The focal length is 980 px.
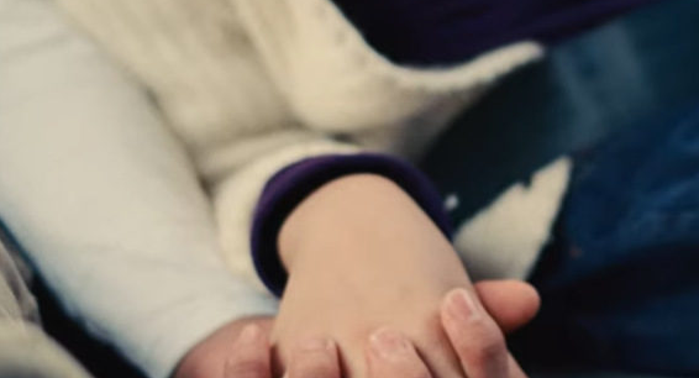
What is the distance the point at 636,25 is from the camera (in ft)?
1.87

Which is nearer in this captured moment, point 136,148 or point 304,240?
point 304,240

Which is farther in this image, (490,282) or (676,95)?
(676,95)

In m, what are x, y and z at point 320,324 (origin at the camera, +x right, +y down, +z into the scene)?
(-0.01, 0.05, 0.39)

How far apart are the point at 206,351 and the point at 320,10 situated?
19cm

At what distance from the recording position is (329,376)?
354mm

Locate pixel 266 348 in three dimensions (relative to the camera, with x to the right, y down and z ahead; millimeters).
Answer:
(-34, 65, 403)

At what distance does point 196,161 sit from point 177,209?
7 cm

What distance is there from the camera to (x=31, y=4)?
0.62 metres

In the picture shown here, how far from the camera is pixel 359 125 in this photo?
21.8 inches

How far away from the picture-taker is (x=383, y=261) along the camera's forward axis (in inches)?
16.1

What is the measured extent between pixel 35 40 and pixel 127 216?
141 millimetres

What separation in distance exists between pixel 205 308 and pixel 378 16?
0.69 feet

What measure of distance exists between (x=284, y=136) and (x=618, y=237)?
0.20 meters

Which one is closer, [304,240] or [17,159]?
[304,240]

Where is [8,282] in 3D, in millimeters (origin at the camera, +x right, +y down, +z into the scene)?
(-112, 31, 332)

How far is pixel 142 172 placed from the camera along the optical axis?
0.54 metres

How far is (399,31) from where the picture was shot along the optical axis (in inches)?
23.3

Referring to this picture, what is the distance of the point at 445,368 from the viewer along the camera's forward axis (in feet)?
1.19

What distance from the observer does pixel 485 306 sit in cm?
41

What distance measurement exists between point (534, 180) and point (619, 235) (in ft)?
0.20
